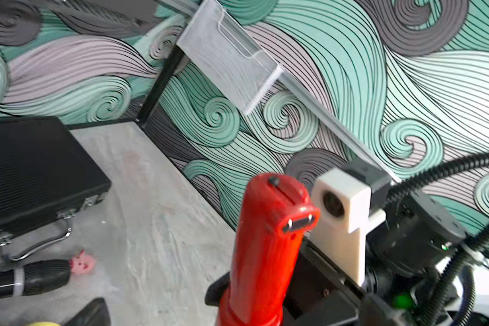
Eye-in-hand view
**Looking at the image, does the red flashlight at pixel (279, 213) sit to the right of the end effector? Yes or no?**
Yes

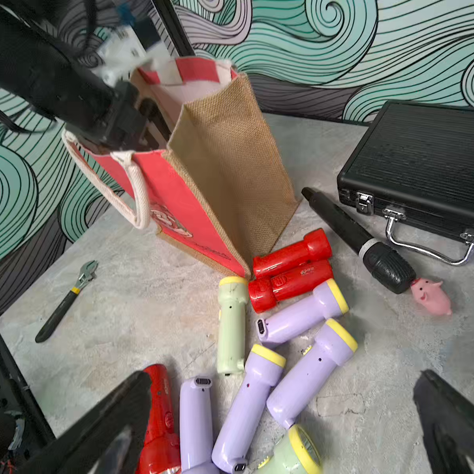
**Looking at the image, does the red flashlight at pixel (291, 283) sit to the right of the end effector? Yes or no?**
Yes

